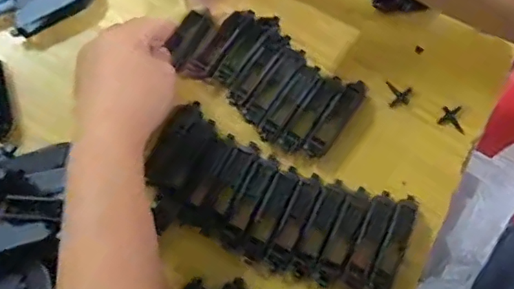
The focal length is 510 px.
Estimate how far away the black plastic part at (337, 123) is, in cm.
40.5
